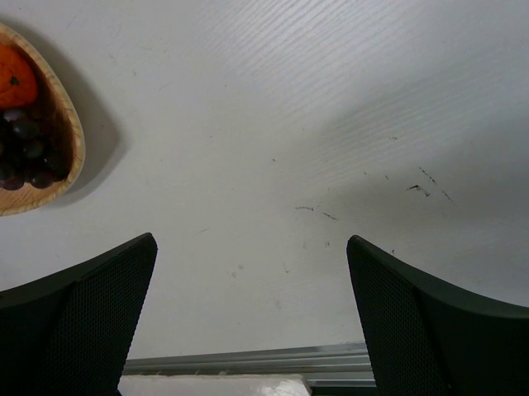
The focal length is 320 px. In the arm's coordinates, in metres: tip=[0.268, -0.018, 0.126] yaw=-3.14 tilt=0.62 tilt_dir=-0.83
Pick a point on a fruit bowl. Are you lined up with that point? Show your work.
Fruit bowl: pixel (54, 106)
Spot straight below the gripper: (323, 166)
Gap right in the picture ≈ -0.277 m
Gap up in the picture ≈ 0.026 m
Picture right, in the arm's axes = (cos(yaw), sin(yaw)) = (cos(-3.14), sin(-3.14)) = (-1.000, -0.002)
Picture up, in the arm's axes = (-sin(yaw), cos(yaw)) = (0.002, -1.000)
Move = gap right · picture right + gap up · picture up = -0.277 · (-1.000, -0.002) + 0.026 · (0.002, -1.000) = (0.277, -0.025) m
Goal = tip + move = (0.268, -0.018) + (0.277, -0.025) = (0.545, -0.043) m
Length of the move = √(0.277² + (-0.025)²) = 0.278 m
Lined up (within 0.02 m)? 0.278 ≥ 0.02, so no
